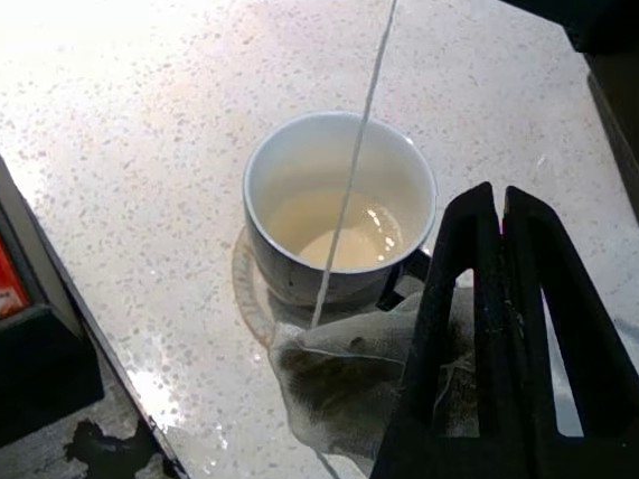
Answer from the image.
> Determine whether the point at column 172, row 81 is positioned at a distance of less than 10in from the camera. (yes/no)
No.
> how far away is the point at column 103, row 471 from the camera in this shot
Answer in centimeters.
36.9cm.
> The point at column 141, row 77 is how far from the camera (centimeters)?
48.9cm.
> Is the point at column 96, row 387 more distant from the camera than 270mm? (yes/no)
Yes.
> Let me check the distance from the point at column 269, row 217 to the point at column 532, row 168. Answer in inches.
7.8in.
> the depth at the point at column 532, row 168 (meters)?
0.479m.
